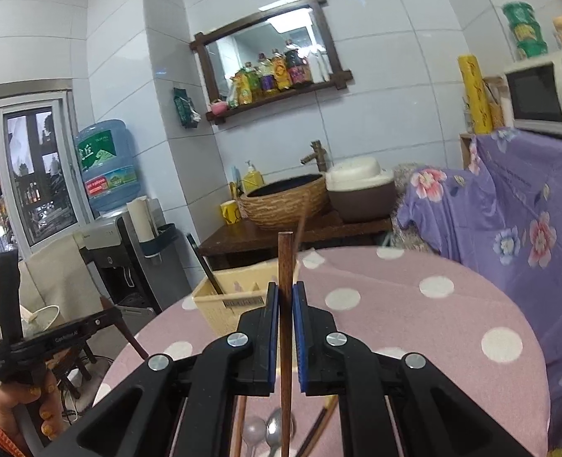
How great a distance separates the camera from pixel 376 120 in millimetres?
1099

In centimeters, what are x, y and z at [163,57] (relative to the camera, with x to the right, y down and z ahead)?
(-56.7, -81.5, 93.5)

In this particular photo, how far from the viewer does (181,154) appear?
1.054 meters

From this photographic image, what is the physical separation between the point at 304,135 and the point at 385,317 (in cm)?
103.3

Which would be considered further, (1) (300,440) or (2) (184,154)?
(2) (184,154)

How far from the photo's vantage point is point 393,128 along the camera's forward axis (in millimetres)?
1092

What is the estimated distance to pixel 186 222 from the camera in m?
1.093

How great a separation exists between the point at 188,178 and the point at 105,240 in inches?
18.14

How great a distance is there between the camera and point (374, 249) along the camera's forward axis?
62.3cm

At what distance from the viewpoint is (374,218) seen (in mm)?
812

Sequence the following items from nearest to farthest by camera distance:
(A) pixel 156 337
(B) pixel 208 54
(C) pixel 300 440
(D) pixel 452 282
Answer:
(C) pixel 300 440 < (D) pixel 452 282 < (A) pixel 156 337 < (B) pixel 208 54

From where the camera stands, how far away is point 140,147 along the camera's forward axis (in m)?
1.015

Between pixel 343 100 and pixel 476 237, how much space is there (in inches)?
33.72

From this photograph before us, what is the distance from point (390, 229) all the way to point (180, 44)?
137.7cm

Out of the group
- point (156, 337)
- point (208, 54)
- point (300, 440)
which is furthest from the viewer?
point (208, 54)

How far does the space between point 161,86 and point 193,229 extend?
67.2 centimetres

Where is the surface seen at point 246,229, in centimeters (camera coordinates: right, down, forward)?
(-15.0, 0.3, 112.1)

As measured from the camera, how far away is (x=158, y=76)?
0.909m

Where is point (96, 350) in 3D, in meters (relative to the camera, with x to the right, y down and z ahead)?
(-0.871, 0.577, 0.876)

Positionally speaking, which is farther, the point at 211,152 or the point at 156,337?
the point at 211,152

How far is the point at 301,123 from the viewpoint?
119.7 cm

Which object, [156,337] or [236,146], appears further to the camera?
[236,146]

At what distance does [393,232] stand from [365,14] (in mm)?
1084
